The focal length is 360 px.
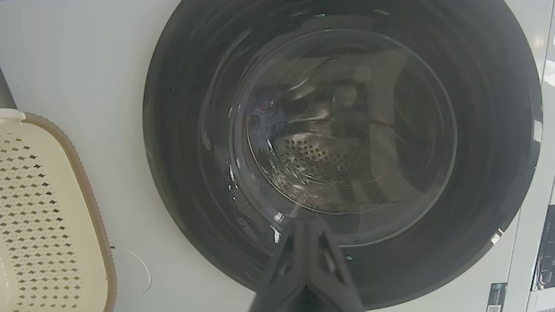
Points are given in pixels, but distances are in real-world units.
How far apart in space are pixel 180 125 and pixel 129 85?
8.7 cm

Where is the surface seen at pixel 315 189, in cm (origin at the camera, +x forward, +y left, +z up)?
(48.4, -5.3, -4.6)

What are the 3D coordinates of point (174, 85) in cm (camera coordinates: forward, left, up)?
(41.3, 11.6, 7.9)

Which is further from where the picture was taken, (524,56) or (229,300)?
(229,300)

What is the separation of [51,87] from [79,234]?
0.628 feet

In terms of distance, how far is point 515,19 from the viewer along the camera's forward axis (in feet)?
1.059

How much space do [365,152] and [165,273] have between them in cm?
36.3

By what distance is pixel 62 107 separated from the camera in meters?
0.482

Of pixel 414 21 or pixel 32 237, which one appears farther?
pixel 32 237

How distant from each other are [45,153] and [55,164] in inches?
0.66

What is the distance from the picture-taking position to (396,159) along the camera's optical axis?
44.5cm

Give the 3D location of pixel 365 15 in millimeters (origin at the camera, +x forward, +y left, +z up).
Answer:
(367, -94, 149)

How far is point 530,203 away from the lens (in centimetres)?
41.6

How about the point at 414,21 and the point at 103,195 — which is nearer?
the point at 414,21

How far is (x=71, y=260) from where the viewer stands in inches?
18.56

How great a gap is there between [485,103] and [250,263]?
0.349 m

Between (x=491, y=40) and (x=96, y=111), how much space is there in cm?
47.2

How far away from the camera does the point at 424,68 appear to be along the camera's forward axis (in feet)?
1.267

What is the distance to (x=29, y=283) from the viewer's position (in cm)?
46.8

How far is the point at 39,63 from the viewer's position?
462 mm

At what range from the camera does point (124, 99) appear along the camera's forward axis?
0.459 meters
